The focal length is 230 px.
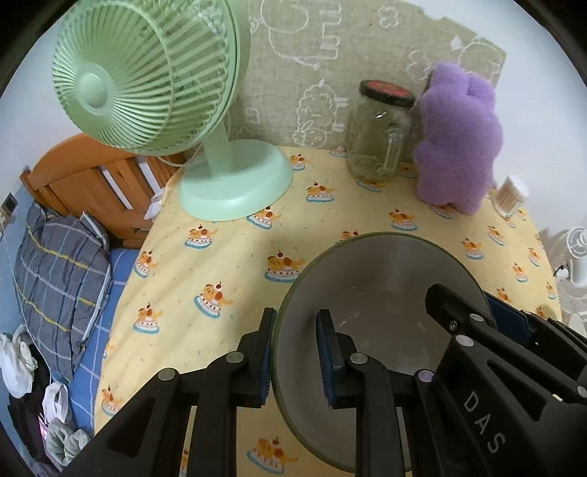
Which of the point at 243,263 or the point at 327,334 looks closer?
the point at 327,334

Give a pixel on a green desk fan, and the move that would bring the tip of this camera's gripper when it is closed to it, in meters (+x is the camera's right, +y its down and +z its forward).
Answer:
(234, 183), offset (-0.079, -0.130, 0.147)

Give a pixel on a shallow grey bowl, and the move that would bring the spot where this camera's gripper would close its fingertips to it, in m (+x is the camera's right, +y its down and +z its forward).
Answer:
(378, 286), offset (0.050, -0.016, 0.000)

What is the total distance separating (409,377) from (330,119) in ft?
1.171

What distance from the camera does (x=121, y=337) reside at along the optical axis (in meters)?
0.187

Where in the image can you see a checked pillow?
[59,264]

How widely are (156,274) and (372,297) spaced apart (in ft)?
0.763

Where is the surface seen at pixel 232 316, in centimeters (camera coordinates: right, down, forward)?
(-6.1, 5.9, 20.7)

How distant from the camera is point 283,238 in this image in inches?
9.99

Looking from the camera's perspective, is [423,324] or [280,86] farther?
[280,86]

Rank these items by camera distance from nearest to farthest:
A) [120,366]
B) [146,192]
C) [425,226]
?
[120,366] → [425,226] → [146,192]

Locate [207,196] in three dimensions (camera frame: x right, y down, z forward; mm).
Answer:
(-115, -77, 270)

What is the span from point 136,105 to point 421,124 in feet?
1.109

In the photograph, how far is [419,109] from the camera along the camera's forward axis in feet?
0.811

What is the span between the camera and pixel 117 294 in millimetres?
520

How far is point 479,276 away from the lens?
8.75 inches

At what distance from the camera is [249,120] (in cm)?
32.6

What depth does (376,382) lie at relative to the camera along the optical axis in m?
0.062

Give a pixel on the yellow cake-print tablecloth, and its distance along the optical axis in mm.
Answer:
(234, 264), 237 mm

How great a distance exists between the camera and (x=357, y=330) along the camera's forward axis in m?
0.136

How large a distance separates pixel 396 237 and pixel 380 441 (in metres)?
0.102
